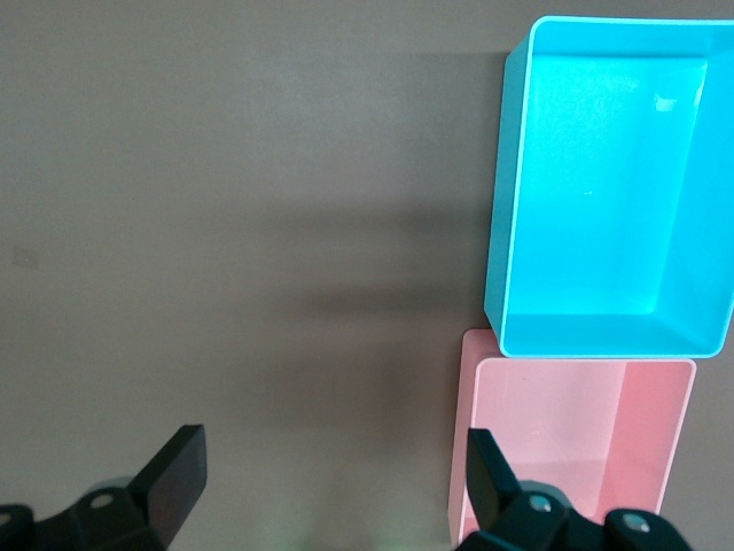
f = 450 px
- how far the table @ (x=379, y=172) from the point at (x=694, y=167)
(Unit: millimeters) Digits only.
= 357
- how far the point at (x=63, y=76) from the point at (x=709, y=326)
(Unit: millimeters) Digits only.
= 747
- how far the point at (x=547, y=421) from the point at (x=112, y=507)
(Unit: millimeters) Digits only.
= 602
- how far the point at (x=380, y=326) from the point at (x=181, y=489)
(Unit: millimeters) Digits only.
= 435
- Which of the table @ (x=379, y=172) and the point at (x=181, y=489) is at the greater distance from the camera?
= table @ (x=379, y=172)
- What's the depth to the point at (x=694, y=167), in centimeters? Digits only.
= 49.7
